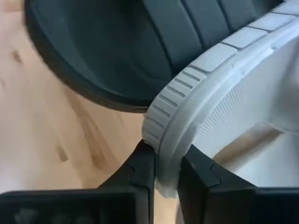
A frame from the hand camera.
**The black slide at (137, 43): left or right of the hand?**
The black slide at (137, 43)? left.

